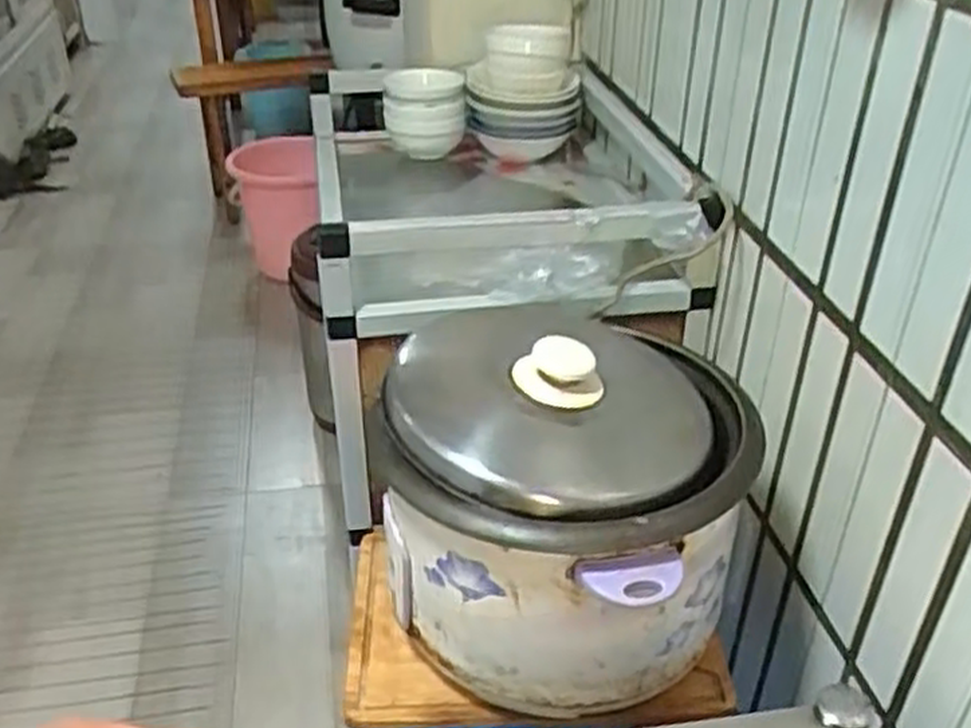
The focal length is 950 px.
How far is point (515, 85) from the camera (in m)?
1.302
